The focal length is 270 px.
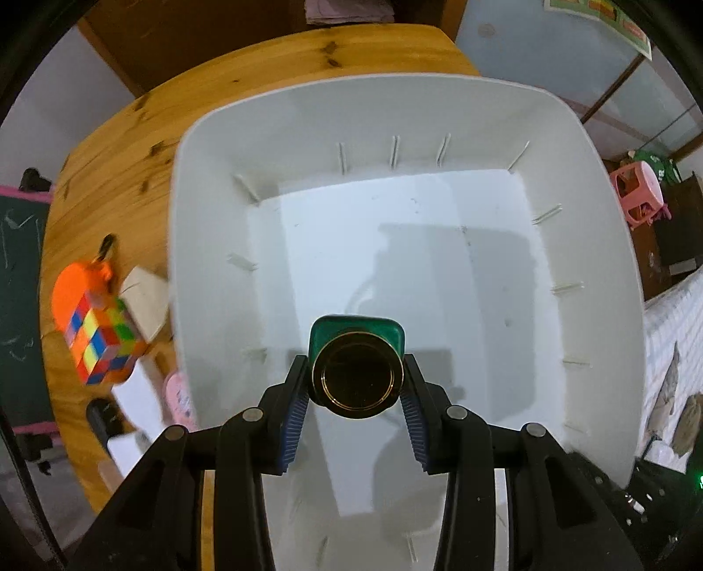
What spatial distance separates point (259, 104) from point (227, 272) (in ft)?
0.317

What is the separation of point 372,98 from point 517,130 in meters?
0.110

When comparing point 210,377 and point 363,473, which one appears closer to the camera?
point 210,377

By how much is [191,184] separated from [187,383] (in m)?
0.096

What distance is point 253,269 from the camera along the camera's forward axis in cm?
17.9

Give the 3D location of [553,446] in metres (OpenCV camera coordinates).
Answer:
(0.058, 0.044, 0.053)

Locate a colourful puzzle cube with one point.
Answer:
[103,341]

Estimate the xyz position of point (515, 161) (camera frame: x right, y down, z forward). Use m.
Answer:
(0.134, -0.109, 0.173)

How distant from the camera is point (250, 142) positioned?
5.33 inches

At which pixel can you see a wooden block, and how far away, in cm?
[147,302], 15.8 cm

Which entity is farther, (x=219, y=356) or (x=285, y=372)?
(x=285, y=372)

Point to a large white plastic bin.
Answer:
[584, 246]

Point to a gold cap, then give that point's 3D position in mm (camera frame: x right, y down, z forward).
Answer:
[357, 378], at (2, 32, 98)

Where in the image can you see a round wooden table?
(132, 146)

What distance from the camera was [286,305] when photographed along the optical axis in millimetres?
178

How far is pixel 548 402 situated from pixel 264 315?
23.2cm

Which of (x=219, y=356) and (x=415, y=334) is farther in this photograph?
(x=415, y=334)

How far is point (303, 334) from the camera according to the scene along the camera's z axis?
0.175 m

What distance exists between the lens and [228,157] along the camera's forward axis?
13.9cm

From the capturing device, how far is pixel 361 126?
0.464 feet

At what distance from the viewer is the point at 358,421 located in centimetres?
16.8

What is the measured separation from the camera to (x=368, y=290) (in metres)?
0.178
